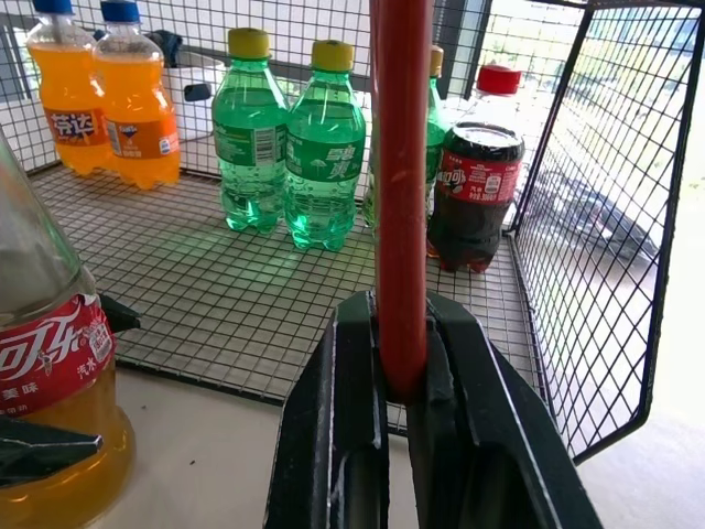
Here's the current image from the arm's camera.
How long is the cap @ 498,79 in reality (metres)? It's about 0.028 m long.
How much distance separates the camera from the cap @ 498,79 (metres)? Close to 0.297 m.
